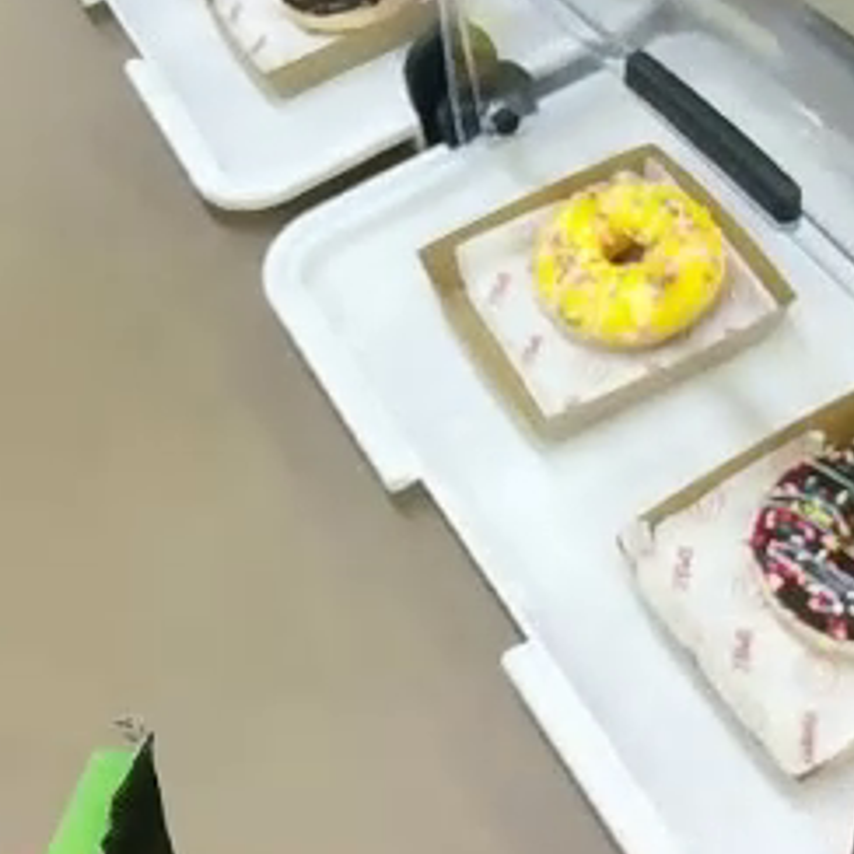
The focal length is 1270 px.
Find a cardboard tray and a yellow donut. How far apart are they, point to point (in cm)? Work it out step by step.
Cardboard tray: pixel (715, 351), depth: about 58.9 cm
Yellow donut: pixel (631, 264), depth: about 63.3 cm
Offset in the image plane: about 5.7 cm
Depth offset = 63.3 - 58.9 = 4.4 cm
Total distance = sqrt(offset in the image plane^2 + depth offset^2) = sqrt(5.7^2 + 4.4^2) = 7.2 cm
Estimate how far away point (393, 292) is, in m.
0.652
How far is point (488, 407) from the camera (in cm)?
60.4
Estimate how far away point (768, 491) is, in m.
0.521
